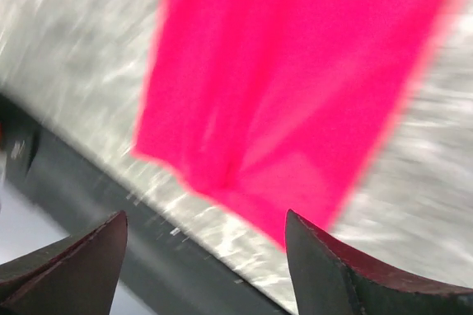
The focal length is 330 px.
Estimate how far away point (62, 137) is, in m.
0.37
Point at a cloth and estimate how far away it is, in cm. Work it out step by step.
Location: (279, 83)
Opposite edges: (150, 72), (396, 119)
Size in the image = √((396 − 150)² + (119 − 72)²) = 250 px
True size ≈ 19.2 cm
Depth = focal length × true size ÷ size in the image = 330 × 19.2 ÷ 250 = 25.3 cm
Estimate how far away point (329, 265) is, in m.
0.09
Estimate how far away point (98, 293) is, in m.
0.11
